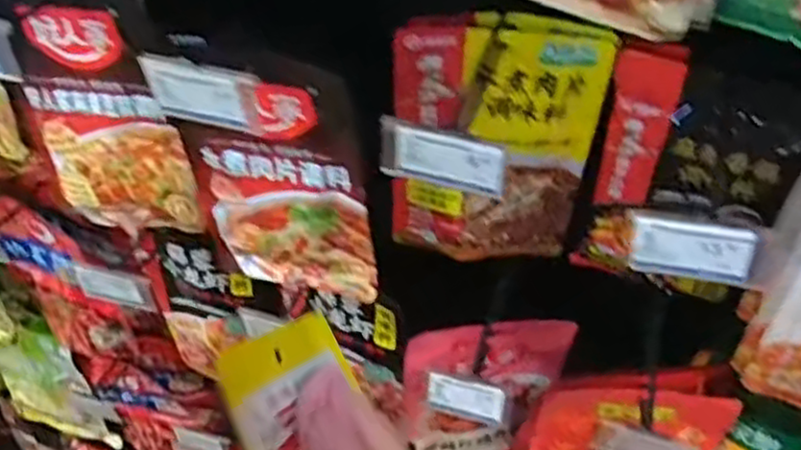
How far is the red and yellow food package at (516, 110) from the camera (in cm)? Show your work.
Edge pixels: (510, 11), (510, 256)
Physical span ≈ 21.0 cm
Span in pixels = 256 - 11 = 245 px
Focal length ≈ 740 px
Depth = focal length * physical span / span in pixels = 740 * 21.0 / 245 = 63.4 cm
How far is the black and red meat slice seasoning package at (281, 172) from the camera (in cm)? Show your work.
Edge pixels: (256, 50), (289, 287)
Physical span ≈ 19.9 cm
Span in pixels = sqrt((289 - 256)^2 + (287 - 50)^2) = 239 px
Depth = focal length * physical span / span in pixels = 740 * 19.9 / 239 = 61.6 cm
